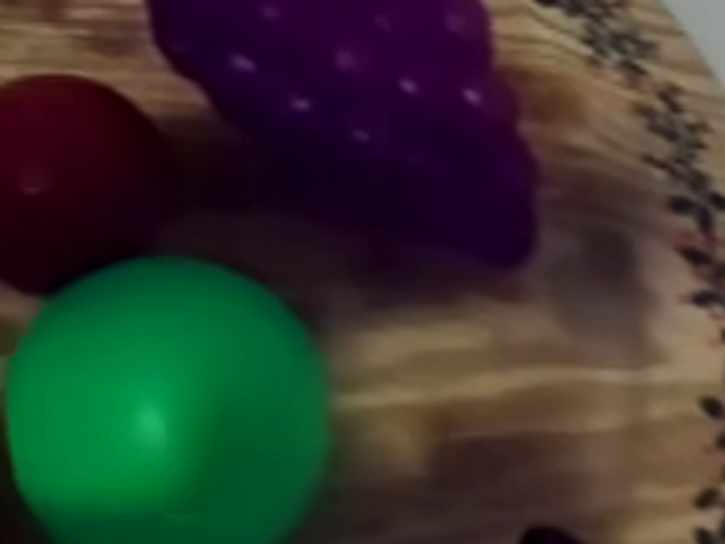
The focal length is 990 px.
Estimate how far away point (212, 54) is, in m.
0.20
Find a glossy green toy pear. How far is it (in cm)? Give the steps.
Pixel: (166, 405)
Edges: (39, 515), (318, 353)
Apparent size = sqrt((318 - 39)^2 + (515 - 353)^2) = 323 px
Real size: about 6.2 cm
Distance = focal length * real size / apparent size = 990 * 6.2 / 323 = 19.0 cm
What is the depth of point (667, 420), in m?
0.23
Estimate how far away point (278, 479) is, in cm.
18.6
